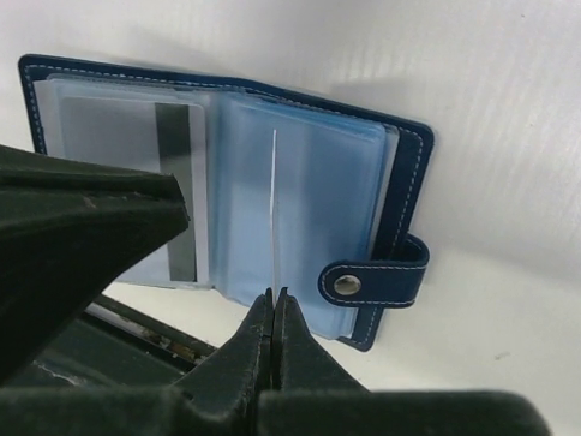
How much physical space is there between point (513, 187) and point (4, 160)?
0.496 feet

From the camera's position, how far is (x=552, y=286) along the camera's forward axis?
0.548 feet

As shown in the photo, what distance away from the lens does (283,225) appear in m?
0.189

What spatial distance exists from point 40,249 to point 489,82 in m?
0.138

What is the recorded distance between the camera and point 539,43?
0.457 ft

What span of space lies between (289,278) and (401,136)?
75 millimetres

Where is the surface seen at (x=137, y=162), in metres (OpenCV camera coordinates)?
(-0.062, -0.022, 0.192)

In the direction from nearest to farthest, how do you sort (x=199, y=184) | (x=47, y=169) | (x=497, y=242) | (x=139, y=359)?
(x=47, y=169) → (x=497, y=242) → (x=199, y=184) → (x=139, y=359)

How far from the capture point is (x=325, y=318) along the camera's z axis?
0.200 m

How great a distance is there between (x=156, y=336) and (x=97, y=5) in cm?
18.0

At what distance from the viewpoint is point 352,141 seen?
16.4cm

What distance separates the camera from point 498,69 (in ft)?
0.480

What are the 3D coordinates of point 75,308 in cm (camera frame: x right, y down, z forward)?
(-6.3, 2.6, 13.6)

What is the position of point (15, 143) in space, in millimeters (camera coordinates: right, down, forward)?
(-147, -39, 253)

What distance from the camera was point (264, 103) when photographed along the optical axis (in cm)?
17.3

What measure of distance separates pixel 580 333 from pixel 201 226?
0.156 metres

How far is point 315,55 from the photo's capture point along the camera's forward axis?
168 mm

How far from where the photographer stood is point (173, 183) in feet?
0.499

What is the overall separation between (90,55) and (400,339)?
18.3cm

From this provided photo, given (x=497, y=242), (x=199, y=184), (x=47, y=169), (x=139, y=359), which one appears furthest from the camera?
(x=139, y=359)

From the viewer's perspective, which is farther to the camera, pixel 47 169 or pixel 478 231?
pixel 478 231

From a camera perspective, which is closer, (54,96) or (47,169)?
(47,169)

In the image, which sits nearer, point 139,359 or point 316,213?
point 316,213
